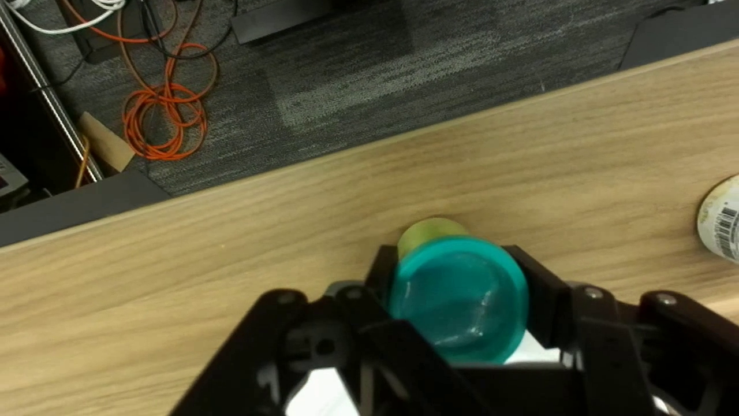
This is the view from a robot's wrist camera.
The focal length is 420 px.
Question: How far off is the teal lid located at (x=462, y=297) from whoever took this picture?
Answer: Around 15.9 centimetres

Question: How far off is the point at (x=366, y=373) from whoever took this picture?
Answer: Around 10.0 centimetres

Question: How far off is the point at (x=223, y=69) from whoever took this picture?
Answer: Around 121.9 centimetres

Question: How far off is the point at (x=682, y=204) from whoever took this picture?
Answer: Around 19.9 centimetres

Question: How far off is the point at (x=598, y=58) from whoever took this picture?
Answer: Around 118.8 centimetres

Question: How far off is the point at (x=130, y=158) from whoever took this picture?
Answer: Around 128.5 centimetres

